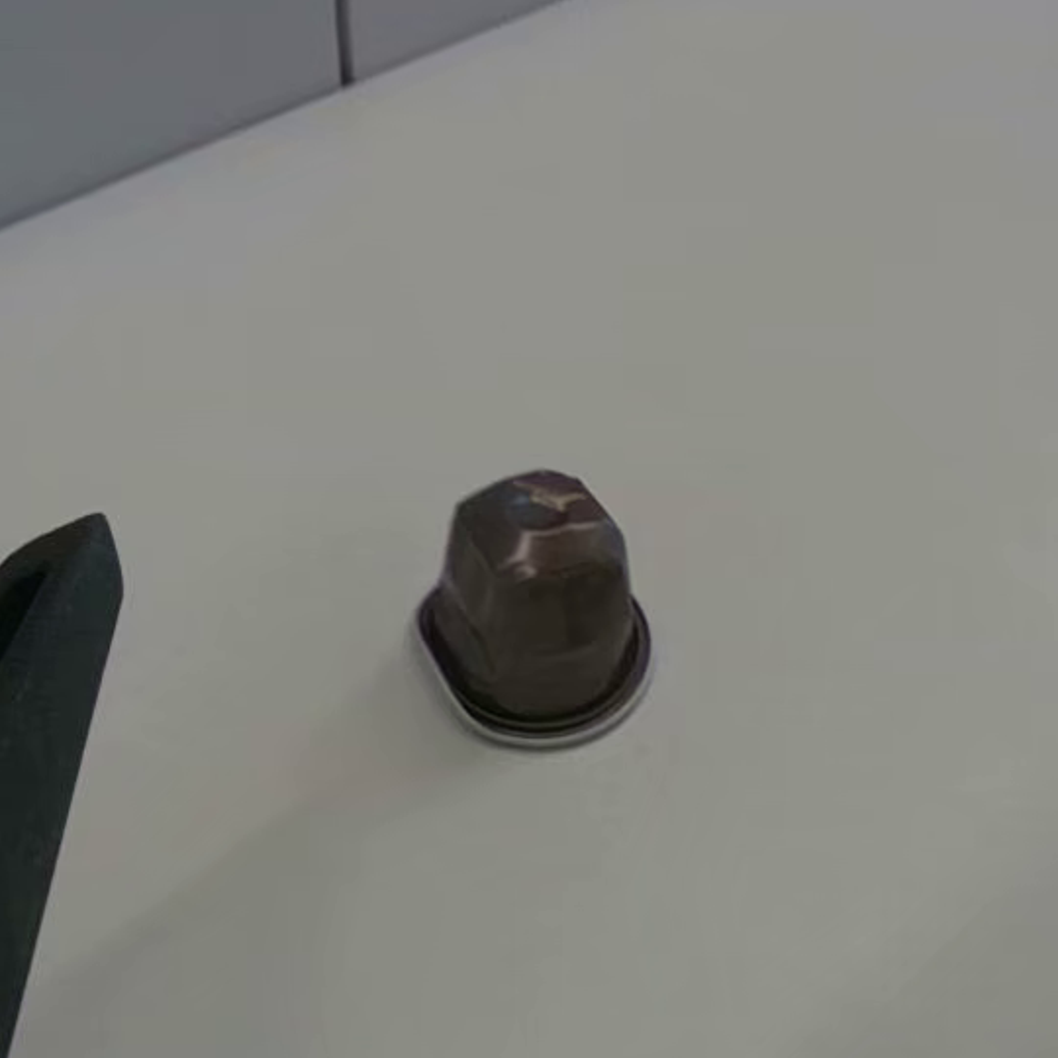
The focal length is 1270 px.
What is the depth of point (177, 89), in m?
0.291
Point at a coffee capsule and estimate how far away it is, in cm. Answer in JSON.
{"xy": [539, 602], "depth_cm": 16.6}
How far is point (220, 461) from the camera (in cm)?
23.1
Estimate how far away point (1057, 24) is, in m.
0.350
